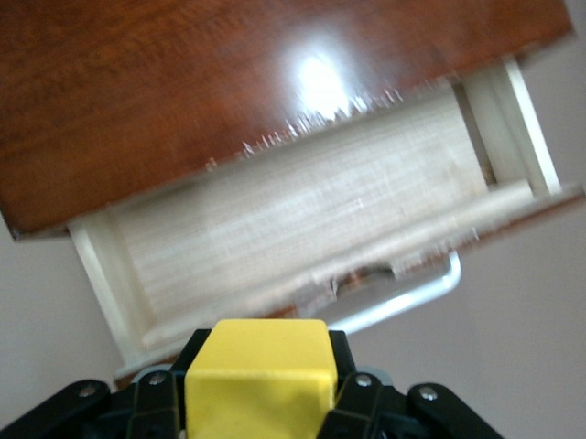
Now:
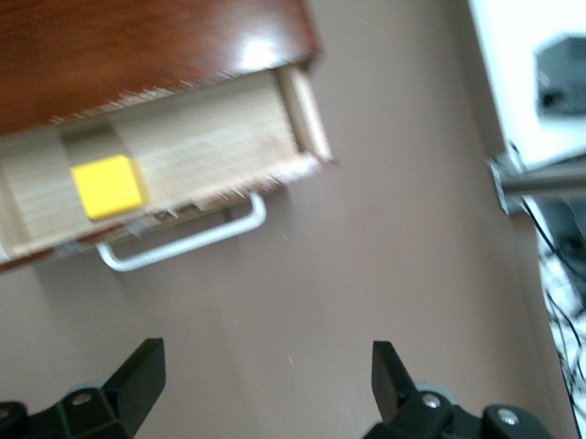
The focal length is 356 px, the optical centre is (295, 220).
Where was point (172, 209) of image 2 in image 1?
[352, 276]
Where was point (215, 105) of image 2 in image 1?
[377, 126]
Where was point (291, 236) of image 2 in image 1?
hidden
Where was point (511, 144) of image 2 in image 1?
out of view
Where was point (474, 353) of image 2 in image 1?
out of view
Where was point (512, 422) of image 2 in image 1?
on the gripper
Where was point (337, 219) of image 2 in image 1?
[496, 258]
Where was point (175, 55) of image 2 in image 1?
[369, 57]
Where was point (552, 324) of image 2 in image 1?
out of view
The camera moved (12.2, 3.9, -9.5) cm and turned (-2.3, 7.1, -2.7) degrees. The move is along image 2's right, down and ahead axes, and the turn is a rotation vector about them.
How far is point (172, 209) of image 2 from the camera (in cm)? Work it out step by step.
Same point in image 1: (352, 276)
Lens distortion: small
With the camera's turn undone = (352, 276) rotated by (2.3, -7.1, 2.7) degrees = (305, 262)
Parallax in x = 305 - 172 = 133 px
Pixels from centre = 305 - 295 = 10 px
Depth = (focal length * move right - pixels from centre * move ahead) / parallax = (356 * 12.2 - 10 * (-9.5)) / 133 = (4343.2 - (-95)) / 133 = 4438.2 / 133 = 33.4 cm
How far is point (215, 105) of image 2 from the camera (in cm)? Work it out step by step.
Same point in image 1: (377, 126)
Lens distortion: small
With the camera's turn undone = (377, 126) rotated by (2.3, -7.1, 2.7) degrees = (337, 116)
Parallax in x = 337 - 215 = 122 px
Pixels from centre = 337 - 295 = 42 px
Depth = (focal length * move right - pixels from centre * move ahead) / parallax = (356 * 12.2 - 42 * (-9.5)) / 122 = (4343.2 - (-399)) / 122 = 4742.2 / 122 = 38.9 cm
